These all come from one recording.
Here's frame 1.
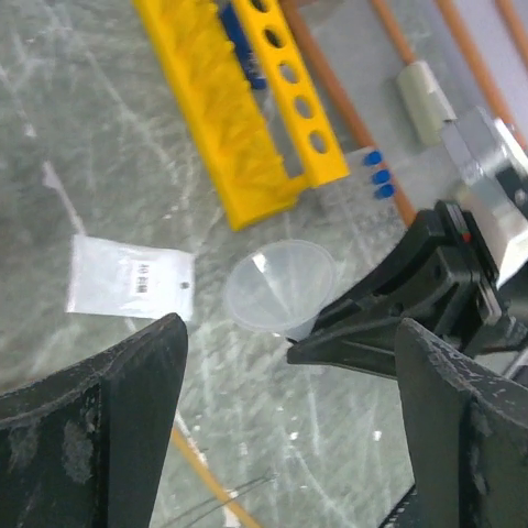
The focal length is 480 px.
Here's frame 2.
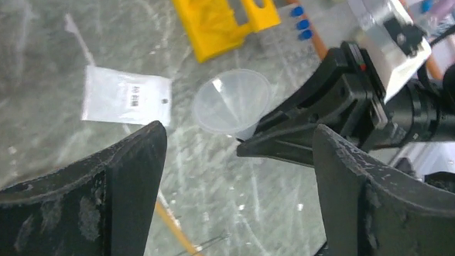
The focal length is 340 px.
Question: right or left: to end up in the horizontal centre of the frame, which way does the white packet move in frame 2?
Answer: right

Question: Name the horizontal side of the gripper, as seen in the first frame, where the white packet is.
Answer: left

